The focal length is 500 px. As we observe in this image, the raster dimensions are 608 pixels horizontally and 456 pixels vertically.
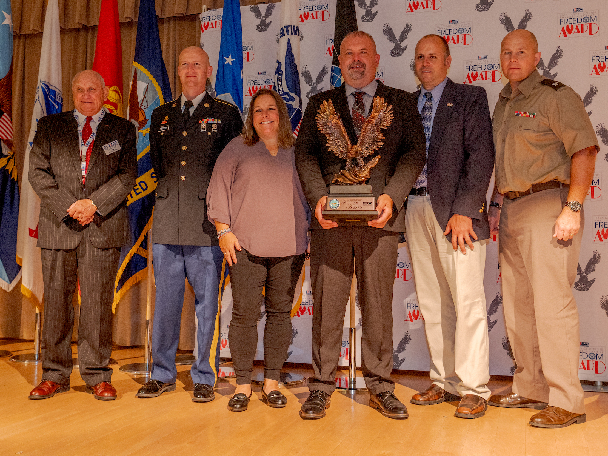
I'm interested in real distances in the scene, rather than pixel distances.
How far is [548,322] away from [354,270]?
1024 millimetres

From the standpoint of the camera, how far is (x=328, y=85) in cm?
393

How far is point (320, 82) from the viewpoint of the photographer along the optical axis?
3944 millimetres

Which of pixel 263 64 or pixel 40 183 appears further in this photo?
pixel 263 64

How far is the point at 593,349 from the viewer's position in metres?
3.35

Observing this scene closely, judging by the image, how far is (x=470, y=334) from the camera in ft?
8.74

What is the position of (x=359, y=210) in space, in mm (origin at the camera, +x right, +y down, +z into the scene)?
(262, -85, 2366)

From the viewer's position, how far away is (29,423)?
8.07ft

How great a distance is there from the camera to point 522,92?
2.71 metres

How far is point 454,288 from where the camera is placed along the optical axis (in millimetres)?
2712

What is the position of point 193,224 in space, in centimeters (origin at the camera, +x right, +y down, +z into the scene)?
(-65, -2, 296)

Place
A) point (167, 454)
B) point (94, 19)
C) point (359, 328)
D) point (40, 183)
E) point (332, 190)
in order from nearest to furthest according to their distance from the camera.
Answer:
1. point (167, 454)
2. point (332, 190)
3. point (40, 183)
4. point (359, 328)
5. point (94, 19)

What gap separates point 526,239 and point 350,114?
1147 millimetres

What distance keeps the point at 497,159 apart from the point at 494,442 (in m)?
1.46

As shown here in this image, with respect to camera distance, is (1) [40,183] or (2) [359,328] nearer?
(1) [40,183]

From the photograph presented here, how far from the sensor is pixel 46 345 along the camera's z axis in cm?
301

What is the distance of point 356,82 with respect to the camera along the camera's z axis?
272cm

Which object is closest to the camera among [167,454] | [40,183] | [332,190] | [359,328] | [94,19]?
[167,454]

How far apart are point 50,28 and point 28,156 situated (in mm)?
1112

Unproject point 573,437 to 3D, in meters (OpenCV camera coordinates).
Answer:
(1.25, 0.97, 2.30)

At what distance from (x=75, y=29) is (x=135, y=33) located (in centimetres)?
72

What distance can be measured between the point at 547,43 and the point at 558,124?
126 cm

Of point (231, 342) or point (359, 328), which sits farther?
point (359, 328)
